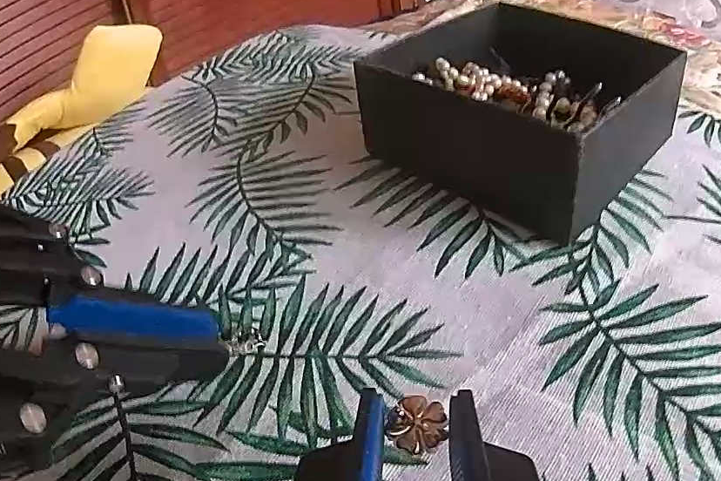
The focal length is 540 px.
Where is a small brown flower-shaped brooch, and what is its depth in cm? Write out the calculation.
Position in the image: (416, 425)
Endpoints: (397, 445), (439, 403)
Span in the image = sqrt((439 - 397)**2 + (445 - 403)**2) = 59 px
True span ~ 1.5 cm
Distance = focal length * true span / span in the image = 540 * 1.5 / 59 = 13.7 cm
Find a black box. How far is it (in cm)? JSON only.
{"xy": [547, 177], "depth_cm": 21.1}
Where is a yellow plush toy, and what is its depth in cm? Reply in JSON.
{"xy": [116, 59], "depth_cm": 56.7}
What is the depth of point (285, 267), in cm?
23.6
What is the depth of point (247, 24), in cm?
100.8
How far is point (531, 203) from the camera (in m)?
0.227
